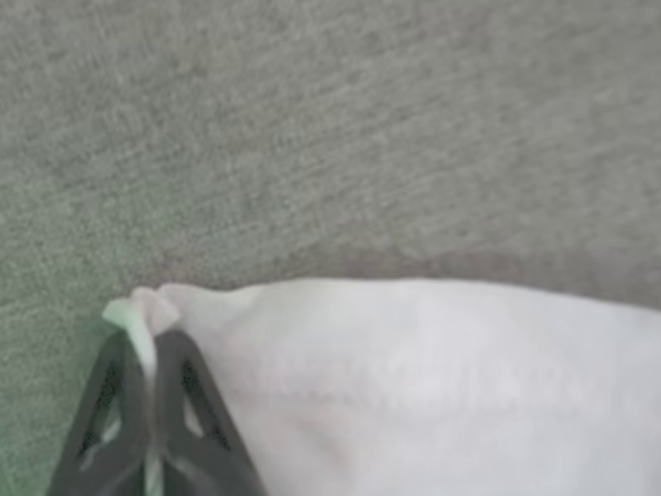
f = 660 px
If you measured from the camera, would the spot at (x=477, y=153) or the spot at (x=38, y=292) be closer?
the spot at (x=38, y=292)
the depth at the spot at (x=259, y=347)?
about 10.3 cm
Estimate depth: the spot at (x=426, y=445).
about 11.3 cm
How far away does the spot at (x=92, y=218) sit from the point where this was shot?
about 9.4 cm
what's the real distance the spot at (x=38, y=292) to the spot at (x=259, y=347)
about 3.5 cm
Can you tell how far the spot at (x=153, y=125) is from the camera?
about 9.7 cm
